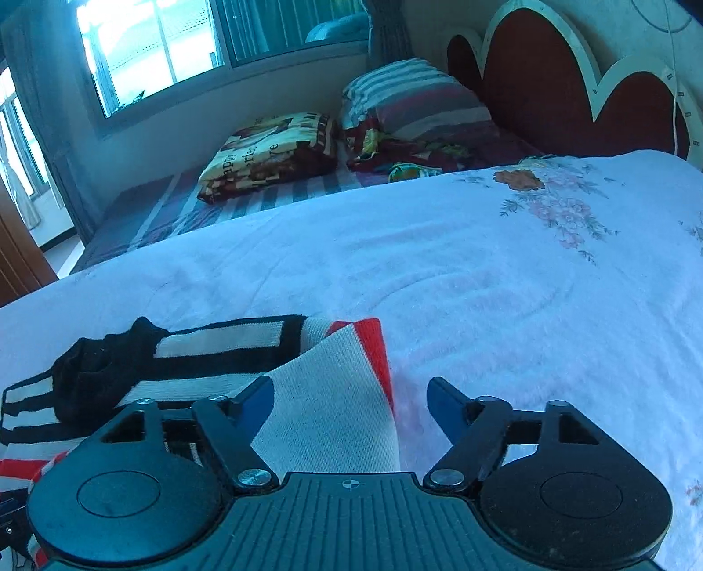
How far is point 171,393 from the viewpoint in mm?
203

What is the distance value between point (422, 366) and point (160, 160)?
1.881m

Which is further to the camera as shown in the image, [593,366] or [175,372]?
[175,372]

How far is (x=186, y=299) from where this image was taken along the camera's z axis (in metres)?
0.284

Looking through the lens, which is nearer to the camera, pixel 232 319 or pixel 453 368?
pixel 453 368

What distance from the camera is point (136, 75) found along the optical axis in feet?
4.247

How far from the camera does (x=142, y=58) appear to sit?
4.042 feet

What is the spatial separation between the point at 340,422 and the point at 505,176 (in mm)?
354

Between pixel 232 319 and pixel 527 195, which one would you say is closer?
pixel 232 319

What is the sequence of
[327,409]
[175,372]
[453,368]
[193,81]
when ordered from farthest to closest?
[193,81], [175,372], [453,368], [327,409]

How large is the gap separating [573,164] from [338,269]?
15.17 inches

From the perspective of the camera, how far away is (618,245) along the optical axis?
240mm

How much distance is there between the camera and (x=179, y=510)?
43 millimetres

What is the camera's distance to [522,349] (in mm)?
192

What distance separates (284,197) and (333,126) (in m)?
0.520

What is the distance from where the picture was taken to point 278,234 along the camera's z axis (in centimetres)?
33.6

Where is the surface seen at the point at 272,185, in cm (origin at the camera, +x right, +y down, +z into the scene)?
(-27.3, -41.4, 107.0)

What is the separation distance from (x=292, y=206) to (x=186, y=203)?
3.368ft

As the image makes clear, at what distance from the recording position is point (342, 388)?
17.2 cm

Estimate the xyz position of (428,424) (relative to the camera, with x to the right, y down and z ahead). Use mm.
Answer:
(43, 68, 171)

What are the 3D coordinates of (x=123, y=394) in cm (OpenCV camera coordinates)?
(-18.0, 7.2, 20.6)

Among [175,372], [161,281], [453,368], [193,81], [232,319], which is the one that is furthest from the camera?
[193,81]

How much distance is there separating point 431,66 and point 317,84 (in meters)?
0.611
